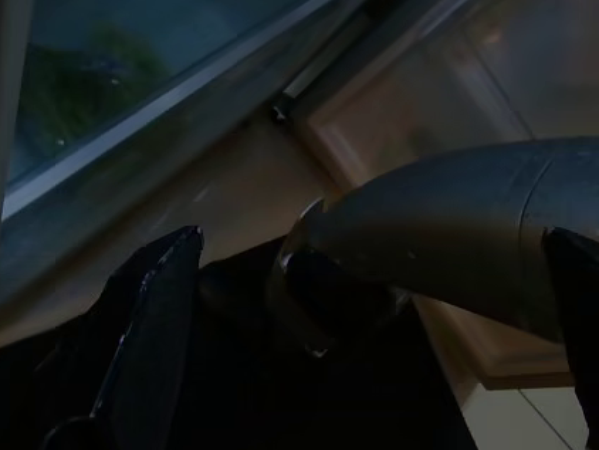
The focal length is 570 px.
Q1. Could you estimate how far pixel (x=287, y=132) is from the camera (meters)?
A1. Approximately 0.852 meters.

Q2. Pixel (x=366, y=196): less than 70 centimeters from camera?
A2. Yes.

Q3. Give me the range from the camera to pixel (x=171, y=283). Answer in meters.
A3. Approximately 0.096 meters.

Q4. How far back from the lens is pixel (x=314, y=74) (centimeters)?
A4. Approximately 76.6 centimeters.

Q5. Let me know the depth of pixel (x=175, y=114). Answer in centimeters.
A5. Approximately 48.4 centimeters.

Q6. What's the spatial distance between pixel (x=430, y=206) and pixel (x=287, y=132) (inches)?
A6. Approximately 21.9 inches.

